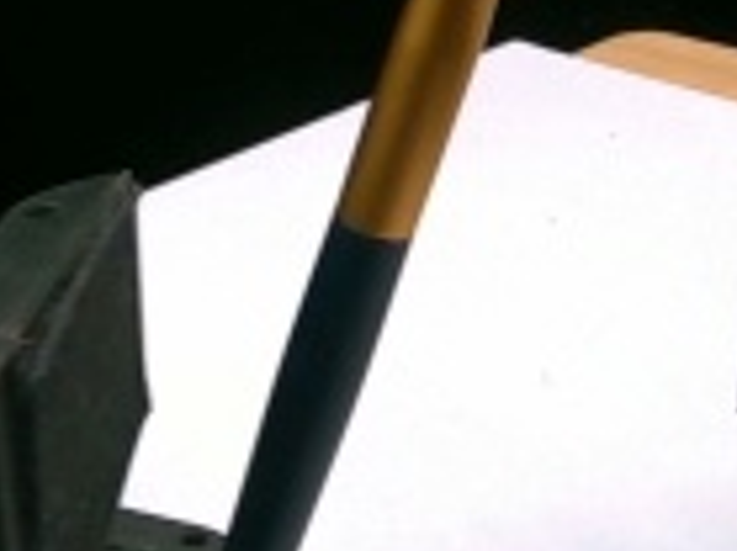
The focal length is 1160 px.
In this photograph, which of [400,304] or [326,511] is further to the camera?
[400,304]

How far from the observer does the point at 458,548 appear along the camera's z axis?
31.0 centimetres

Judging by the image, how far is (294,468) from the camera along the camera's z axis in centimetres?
11.2

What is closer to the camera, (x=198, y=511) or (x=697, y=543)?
(x=697, y=543)

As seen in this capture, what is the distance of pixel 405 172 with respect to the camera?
9.8 cm

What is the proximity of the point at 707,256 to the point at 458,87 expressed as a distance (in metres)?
0.343

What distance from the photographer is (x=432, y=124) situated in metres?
0.096

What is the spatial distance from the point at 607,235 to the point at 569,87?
14.6cm

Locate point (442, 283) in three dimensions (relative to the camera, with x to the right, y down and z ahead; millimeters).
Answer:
(27, 3, 427)

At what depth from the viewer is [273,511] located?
0.115m

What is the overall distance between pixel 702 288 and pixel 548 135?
14.7 cm

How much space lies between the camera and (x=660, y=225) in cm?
44.3

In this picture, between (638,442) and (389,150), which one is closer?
(389,150)

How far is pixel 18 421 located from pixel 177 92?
126.6 cm

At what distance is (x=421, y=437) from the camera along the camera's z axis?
1.155ft

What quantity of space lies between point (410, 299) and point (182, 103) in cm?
94.3

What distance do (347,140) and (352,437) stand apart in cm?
22.4

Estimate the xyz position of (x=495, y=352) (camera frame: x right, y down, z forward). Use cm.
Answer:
(4.2, 2.5, 38.5)

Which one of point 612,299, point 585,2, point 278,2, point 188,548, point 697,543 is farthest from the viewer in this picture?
point 585,2

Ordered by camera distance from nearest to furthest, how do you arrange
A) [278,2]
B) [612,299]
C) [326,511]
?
[326,511], [612,299], [278,2]

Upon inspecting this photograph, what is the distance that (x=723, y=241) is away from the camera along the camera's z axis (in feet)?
1.400

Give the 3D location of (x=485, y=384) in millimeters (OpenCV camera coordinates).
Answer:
(37, 34, 371)

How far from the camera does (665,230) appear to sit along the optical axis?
17.32 inches
